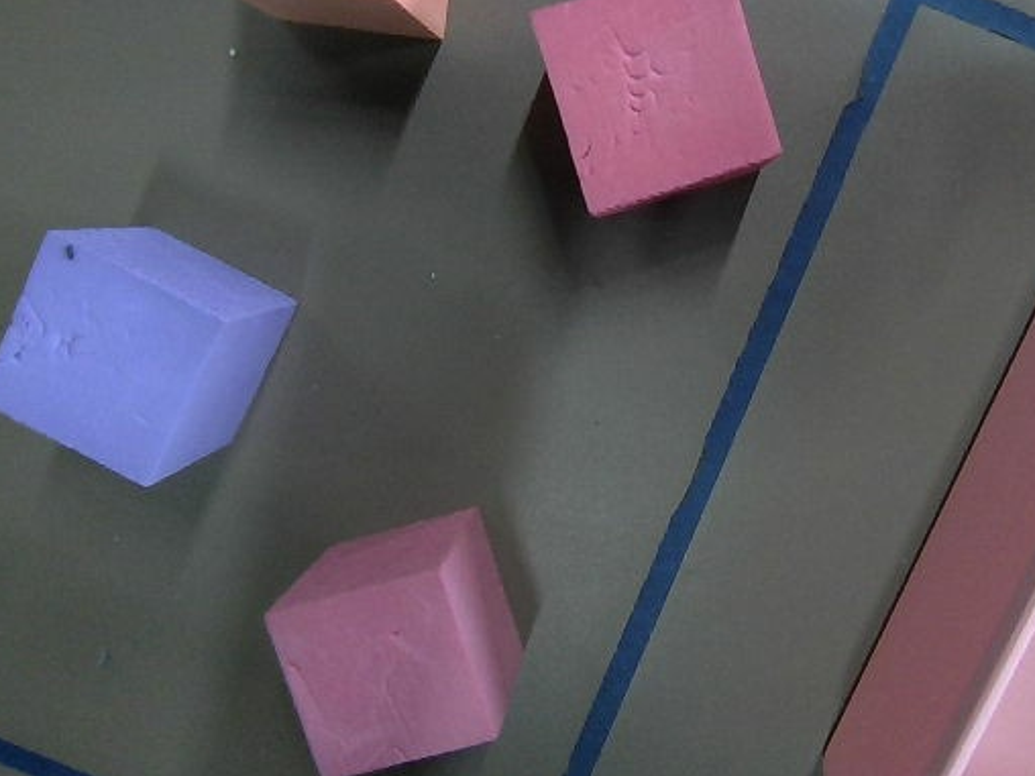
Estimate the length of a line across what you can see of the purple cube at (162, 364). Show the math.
Actual size ≈ 7.9 cm
Endpoints: (23, 295), (247, 407)
Size in pixels = √((247 − 23)² + (407 − 295)²) = 250 px
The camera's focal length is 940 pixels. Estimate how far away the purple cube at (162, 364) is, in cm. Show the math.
Distance = focal length × actual size ÷ size in pixels = 940 × 7.9 ÷ 250 = 29.7 cm
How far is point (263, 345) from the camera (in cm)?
32.9
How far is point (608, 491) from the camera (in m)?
0.35
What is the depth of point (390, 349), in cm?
34.3
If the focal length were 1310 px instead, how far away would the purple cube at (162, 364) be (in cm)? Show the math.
Distance = focal length × actual size ÷ size in pixels = 1310 × 7.9 ÷ 250 = 41.4 cm
